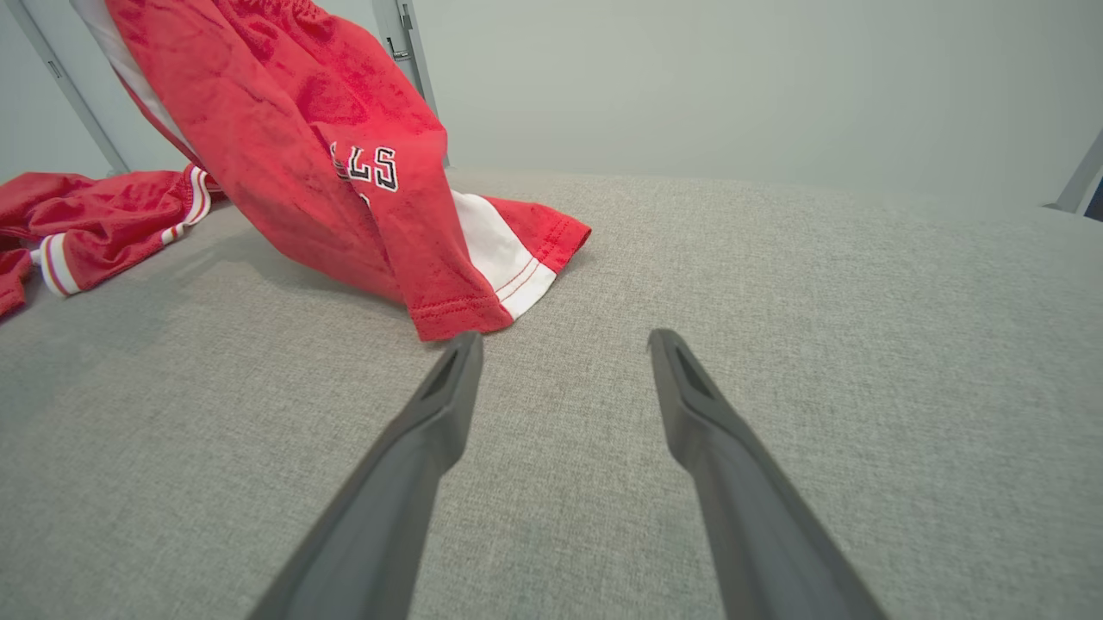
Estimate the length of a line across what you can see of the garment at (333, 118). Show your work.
Actual size ≈ 12.1 cm
Edge pixels: (246, 217), (389, 56)
Size in the image = √((389 - 246)² + (217 - 56)²) = 215 px
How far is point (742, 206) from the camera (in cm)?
30.9
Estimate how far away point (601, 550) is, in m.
0.13
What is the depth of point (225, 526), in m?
0.15
